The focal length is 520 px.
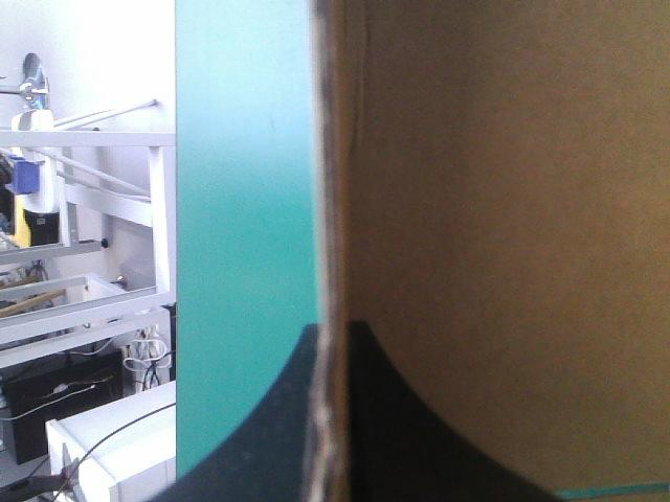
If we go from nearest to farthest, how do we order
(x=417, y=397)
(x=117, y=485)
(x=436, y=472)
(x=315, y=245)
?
(x=436, y=472) < (x=417, y=397) < (x=315, y=245) < (x=117, y=485)

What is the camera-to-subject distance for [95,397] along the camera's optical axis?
2.625 m

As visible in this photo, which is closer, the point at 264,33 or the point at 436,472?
the point at 436,472

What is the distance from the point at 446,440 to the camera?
71 millimetres

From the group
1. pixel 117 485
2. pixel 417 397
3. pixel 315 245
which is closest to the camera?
pixel 417 397

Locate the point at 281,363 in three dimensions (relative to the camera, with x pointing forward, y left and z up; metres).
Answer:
(0.401, 0.038, -0.107)

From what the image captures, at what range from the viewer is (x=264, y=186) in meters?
0.393

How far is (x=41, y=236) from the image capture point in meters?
2.620

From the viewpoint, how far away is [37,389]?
2.483 meters

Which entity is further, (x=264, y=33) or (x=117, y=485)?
(x=117, y=485)

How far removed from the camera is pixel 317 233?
1.167 feet

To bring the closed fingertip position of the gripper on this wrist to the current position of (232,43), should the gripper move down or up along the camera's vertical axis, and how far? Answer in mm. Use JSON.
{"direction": "up", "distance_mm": 172}

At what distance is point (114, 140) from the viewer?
1594 millimetres

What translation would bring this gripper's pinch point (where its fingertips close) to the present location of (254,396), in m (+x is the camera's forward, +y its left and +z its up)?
(0.310, 0.064, -0.111)

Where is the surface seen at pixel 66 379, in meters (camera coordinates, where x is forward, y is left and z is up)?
(2.545, 1.286, -0.751)

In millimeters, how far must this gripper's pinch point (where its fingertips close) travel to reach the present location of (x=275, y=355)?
296

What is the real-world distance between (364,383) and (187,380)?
1.509 ft

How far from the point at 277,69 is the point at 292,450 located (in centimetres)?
33.1

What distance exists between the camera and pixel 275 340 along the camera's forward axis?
1.321 feet

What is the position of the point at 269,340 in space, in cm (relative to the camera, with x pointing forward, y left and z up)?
(40.9, 4.8, -9.1)

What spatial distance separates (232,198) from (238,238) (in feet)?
0.111

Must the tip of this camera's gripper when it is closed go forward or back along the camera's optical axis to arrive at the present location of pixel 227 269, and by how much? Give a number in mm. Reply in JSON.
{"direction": "forward", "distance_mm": 320}

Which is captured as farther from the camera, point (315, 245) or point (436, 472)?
point (315, 245)

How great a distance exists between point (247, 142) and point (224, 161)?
3.5 centimetres

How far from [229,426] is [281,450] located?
1.398ft

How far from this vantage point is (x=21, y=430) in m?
2.458
